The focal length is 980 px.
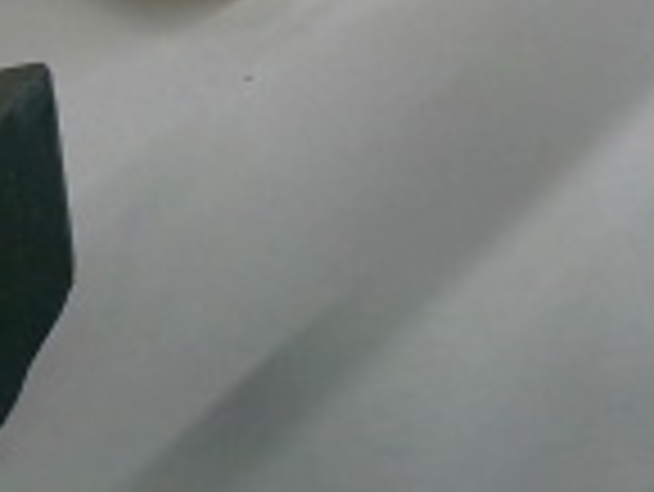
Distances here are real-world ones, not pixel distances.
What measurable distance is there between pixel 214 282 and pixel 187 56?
0.126ft

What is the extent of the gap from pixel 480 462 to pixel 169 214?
0.05 m

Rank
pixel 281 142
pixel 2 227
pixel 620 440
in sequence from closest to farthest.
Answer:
pixel 2 227, pixel 620 440, pixel 281 142

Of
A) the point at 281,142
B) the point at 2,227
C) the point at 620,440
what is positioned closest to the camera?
the point at 2,227

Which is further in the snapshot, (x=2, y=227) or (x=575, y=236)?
(x=575, y=236)

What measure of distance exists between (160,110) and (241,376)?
0.142 ft

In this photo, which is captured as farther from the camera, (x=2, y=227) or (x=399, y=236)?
(x=399, y=236)

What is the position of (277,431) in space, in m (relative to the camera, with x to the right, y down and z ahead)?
(-0.006, 0.022, 0.118)

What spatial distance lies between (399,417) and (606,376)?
2.5 centimetres

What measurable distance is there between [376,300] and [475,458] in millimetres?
23

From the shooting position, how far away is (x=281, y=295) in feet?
0.41

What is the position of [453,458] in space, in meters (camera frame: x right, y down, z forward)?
(0.015, 0.024, 0.114)

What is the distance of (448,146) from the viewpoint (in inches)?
5.31

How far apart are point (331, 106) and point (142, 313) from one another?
4.0cm

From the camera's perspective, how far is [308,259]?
0.421 ft

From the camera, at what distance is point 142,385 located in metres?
0.12

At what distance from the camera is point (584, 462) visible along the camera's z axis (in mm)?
113

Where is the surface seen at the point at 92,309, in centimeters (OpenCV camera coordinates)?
(-3.0, 0.8, 12.8)

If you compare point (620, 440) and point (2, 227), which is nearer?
point (2, 227)

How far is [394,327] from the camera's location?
12.3 centimetres

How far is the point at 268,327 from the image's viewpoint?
0.12 m

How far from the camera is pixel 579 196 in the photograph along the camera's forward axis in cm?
12.9

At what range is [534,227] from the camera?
5.02 inches
